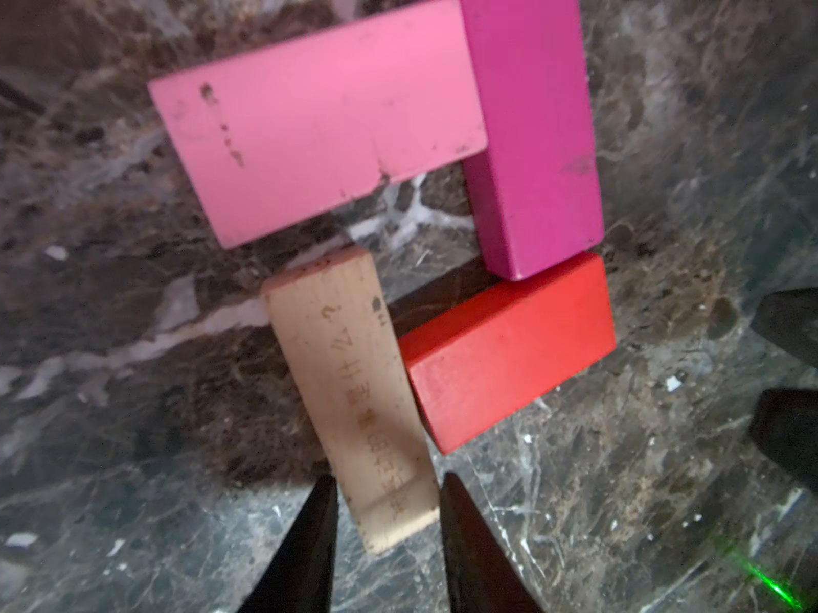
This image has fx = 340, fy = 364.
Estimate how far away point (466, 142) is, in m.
0.075
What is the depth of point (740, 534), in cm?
17.6
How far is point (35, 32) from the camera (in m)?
0.063
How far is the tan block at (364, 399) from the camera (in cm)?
8.1
